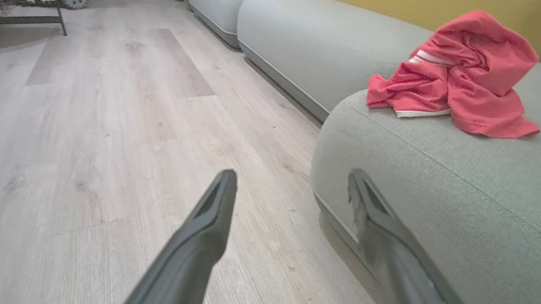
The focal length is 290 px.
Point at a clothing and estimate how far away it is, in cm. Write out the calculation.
Pixel: (465, 70)
Endpoints: (451, 117), (476, 10)
Span in the image = sqrt((476 - 451)**2 + (117 - 10)**2) = 110 px
Actual span ~ 16.9 cm
Distance = focal length * actual span / span in the image = 290 * 16.9 / 110 = 44.6 cm
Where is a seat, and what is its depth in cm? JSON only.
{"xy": [512, 223], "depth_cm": 34.0}
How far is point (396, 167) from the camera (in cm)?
44.8
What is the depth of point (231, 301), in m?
0.54
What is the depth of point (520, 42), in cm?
42.5
